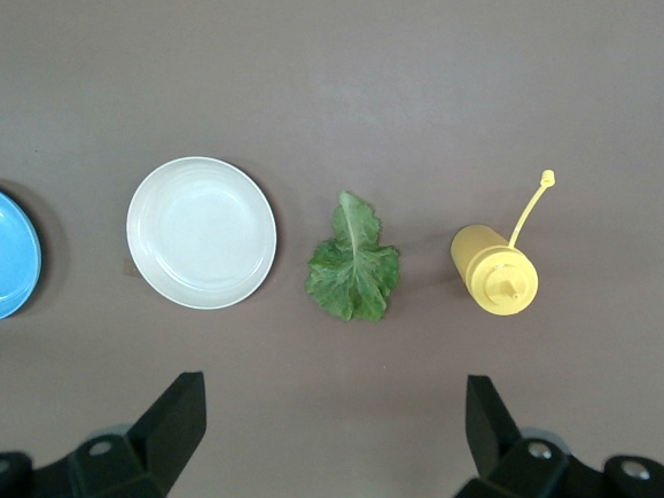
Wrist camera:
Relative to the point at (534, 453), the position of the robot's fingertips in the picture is higher.
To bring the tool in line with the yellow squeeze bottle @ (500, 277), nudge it right.
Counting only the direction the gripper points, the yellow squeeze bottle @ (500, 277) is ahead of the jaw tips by 23 cm.
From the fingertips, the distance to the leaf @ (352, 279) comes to 40 cm.
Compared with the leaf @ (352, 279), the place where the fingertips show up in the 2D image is lower.
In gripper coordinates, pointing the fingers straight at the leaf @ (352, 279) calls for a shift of 1 cm to the left and 6 cm down.
